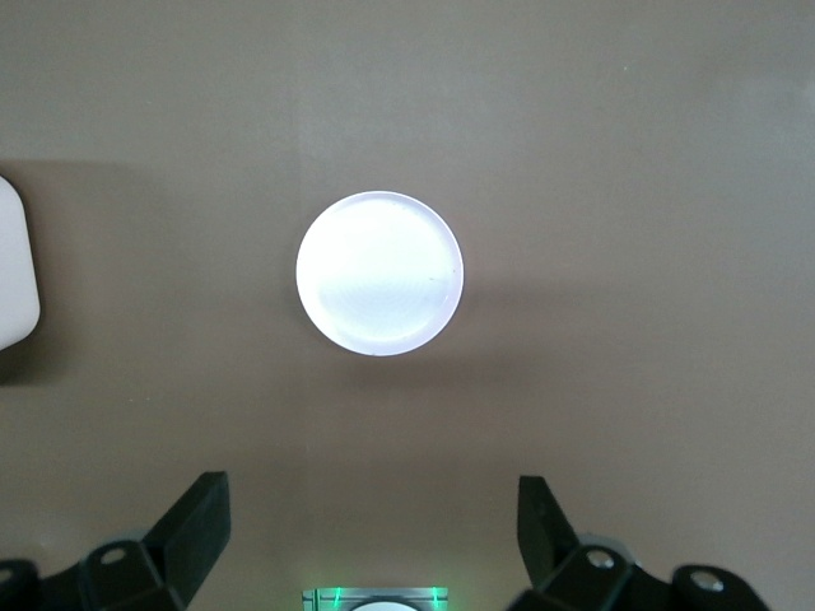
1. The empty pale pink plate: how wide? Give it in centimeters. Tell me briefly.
Roughly 18.4 centimetres.
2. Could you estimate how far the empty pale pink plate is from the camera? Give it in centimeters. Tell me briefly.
Depth: 56.3 centimetres.
